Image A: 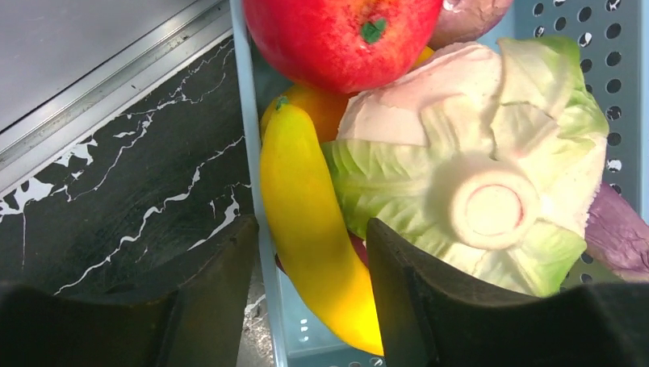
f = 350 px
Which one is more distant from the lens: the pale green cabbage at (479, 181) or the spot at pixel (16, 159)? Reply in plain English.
The spot at pixel (16, 159).
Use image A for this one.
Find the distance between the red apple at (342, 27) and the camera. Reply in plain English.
About 113 millimeters from the camera.
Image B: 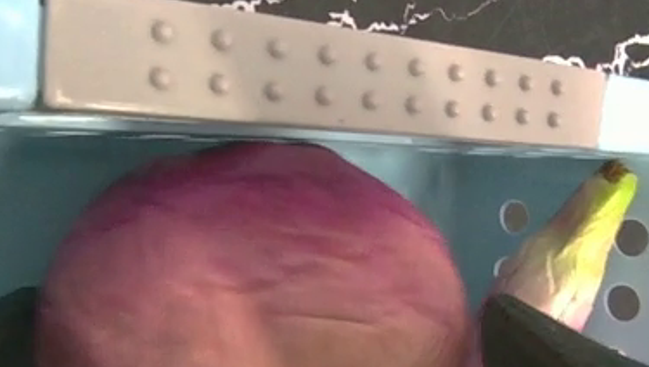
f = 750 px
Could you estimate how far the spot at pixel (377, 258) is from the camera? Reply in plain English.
That's 116 millimeters.
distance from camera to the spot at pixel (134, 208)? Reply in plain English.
That's 115 millimeters.
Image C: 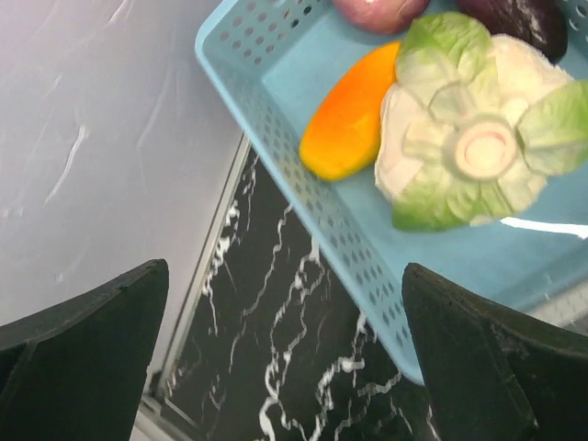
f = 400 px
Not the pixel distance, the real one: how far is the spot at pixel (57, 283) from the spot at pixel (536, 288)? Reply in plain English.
Just about 343 millimeters.
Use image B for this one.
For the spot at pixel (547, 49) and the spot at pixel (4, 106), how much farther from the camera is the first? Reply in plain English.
I'd say 170 millimeters.
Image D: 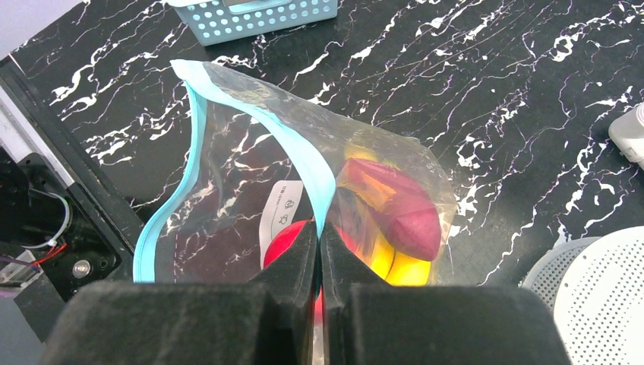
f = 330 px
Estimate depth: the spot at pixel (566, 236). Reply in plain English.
Estimated at 346 millimeters.
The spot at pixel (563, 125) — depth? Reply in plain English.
About 383 millimeters from the camera.
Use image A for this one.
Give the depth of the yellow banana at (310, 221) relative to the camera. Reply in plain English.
I'd say 134 millimeters.
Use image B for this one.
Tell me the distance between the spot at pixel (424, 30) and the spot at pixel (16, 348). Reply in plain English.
Around 131 millimeters.
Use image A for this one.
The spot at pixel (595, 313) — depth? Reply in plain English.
It's 33 millimeters away.
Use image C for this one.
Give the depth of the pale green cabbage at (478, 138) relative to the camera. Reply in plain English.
217 millimeters.
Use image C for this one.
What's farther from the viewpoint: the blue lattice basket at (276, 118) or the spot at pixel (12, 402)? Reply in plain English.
The blue lattice basket at (276, 118) is the farther one.
